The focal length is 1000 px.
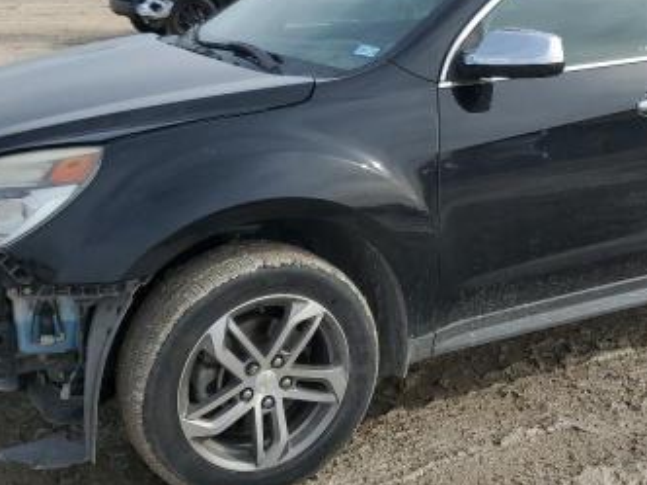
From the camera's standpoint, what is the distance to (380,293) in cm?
329

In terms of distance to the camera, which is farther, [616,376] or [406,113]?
[616,376]

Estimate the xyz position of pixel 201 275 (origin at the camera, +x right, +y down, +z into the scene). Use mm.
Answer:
(-350, 94, 2967)

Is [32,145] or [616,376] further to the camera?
[616,376]

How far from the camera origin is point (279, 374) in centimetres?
314

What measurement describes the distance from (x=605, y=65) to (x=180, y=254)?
1.66 m

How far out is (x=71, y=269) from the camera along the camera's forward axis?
282 cm

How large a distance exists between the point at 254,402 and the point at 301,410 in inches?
8.5

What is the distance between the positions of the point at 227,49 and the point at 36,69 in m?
0.70

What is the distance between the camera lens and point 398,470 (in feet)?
11.1

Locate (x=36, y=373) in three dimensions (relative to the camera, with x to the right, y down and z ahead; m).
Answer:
(-0.83, 0.38, 3.05)

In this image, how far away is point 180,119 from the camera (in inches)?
118

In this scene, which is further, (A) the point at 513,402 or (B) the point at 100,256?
(A) the point at 513,402

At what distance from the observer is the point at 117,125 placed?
2976 mm

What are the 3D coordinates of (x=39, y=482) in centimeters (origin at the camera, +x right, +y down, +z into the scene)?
(-91, 77, 339)

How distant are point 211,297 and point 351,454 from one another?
89 cm

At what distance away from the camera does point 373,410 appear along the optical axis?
12.4 feet

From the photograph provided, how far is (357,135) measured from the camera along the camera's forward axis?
123 inches

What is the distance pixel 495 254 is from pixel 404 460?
77 centimetres

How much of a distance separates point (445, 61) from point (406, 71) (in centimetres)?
14

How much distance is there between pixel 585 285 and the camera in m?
3.64
